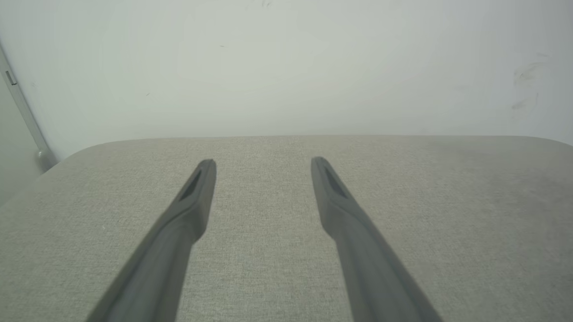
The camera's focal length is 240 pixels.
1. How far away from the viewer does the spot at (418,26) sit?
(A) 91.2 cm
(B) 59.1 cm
B
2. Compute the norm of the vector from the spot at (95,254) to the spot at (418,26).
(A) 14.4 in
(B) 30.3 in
B
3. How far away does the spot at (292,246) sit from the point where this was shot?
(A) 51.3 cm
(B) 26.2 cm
B
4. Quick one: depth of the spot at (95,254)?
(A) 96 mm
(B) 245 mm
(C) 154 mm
B
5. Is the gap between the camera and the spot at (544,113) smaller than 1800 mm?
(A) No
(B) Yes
B
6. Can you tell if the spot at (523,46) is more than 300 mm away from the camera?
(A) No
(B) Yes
B
